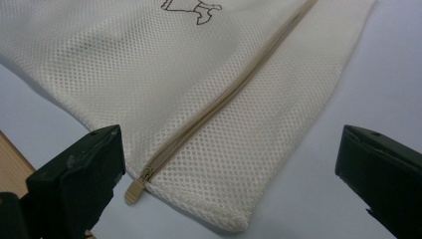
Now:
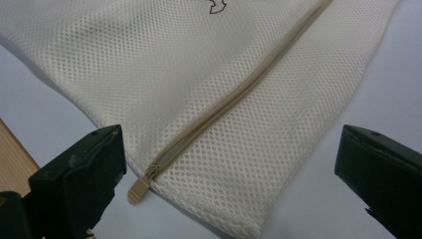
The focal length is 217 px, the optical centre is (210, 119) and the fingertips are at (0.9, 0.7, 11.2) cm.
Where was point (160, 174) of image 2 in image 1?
[154, 175]
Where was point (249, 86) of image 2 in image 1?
[235, 89]
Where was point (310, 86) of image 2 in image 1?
[291, 87]
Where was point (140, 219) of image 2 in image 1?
[137, 219]
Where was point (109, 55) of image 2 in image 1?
[104, 68]
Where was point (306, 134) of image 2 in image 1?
[288, 132]
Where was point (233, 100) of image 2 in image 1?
[220, 103]
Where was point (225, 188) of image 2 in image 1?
[215, 185]
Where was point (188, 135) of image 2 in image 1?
[179, 138]
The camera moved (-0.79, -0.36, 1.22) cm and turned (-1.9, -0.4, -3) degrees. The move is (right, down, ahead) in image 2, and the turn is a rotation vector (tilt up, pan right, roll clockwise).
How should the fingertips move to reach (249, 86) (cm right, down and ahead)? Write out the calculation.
In image 1: (235, 89)
Lens distortion: small
With the camera's turn undone = (235, 89) rotated by (1.9, 0.4, 3) degrees = (238, 83)
Shift in x = 238 − 249 = -11 px
Pixels from centre = 238 − 210 = 28 px
Depth = (focal length × move right − pixels from centre × move ahead) ÷ shift = (217 × (-0.79) − 28 × 1.22) ÷ (-11) = (-171.43 − 34.16) ÷ (-11) = -205.59 ÷ (-11) = 18.7 cm
Right of the camera = (x − centre x) × depth ÷ focal length = (249 − 210) × 18.7 ÷ 217 = 3.4 cm
Down from the camera = (y − centre y) × depth ÷ focal length = (86 − 119) × 18.7 ÷ 217 = -2.8 cm
Offset = (right, down, depth) − fingertips = (3.4, -2.8, 18.7) − (0.9, 0.7, 11.2) = (2.5, -3.5, 7.5) cm
Between the fingers? no
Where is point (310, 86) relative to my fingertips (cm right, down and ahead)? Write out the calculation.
In image 1: (291, 87)
Lens distortion: small
With the camera's turn undone = (291, 87) rotated by (1.9, 0.4, 3) degrees = (295, 84)
Shift in x = 295 − 310 = -15 px
Pixels from centre = 295 − 210 = 85 px
Depth = (focal length × move right − pixels from centre × move ahead) ÷ shift = (217 × (-0.79) − 85 × 1.22) ÷ (-15) = (-171.43 − 103.7) ÷ (-15) = -275.13 ÷ (-15) = 18.3 cm
Right of the camera = (x − centre x) × depth ÷ focal length = (310 − 210) × 18.3 ÷ 217 = 8.4 cm
Down from the camera = (y − centre y) × depth ÷ focal length = (86 − 119) × 18.3 ÷ 217 = -2.8 cm
Offset = (right, down, depth) − fingertips = (8.4, -2.8, 18.3) − (0.9, 0.7, 11.2) = (7.5, -3.5, 7.1) cm
Between the fingers? no
